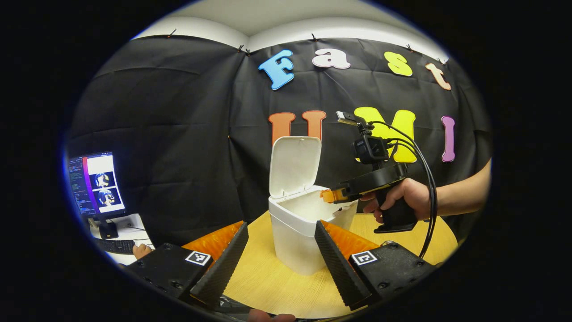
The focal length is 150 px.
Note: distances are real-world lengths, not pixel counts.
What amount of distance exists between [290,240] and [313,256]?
7.9 cm

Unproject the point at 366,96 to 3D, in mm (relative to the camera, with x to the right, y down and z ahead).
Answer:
(415, -394, 565)

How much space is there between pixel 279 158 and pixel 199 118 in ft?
2.034

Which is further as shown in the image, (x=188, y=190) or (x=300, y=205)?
(x=188, y=190)

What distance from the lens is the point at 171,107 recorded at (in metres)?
0.506

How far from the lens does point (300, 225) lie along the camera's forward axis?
0.271 m

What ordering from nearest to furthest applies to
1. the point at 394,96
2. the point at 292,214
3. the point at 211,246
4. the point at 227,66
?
1. the point at 211,246
2. the point at 292,214
3. the point at 394,96
4. the point at 227,66

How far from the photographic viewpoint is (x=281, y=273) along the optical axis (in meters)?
0.363

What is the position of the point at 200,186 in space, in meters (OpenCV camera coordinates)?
(-0.483, 0.137, 0.708)

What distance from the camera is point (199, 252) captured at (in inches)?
2.81

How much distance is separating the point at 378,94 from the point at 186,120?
1.022 m

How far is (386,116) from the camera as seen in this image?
53.8 centimetres

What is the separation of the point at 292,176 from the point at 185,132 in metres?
0.631

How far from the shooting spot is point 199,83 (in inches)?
23.26

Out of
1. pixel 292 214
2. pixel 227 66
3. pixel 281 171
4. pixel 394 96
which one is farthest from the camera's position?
pixel 227 66

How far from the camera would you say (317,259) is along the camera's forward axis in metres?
0.296

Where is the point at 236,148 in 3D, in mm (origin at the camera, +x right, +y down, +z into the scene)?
(-301, -114, 840)

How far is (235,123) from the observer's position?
0.805 m

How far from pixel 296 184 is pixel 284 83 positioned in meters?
0.677

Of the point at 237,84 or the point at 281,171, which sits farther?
the point at 237,84

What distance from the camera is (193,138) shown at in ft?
2.130

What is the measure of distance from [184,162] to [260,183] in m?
0.465

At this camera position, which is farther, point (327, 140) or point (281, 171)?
point (327, 140)
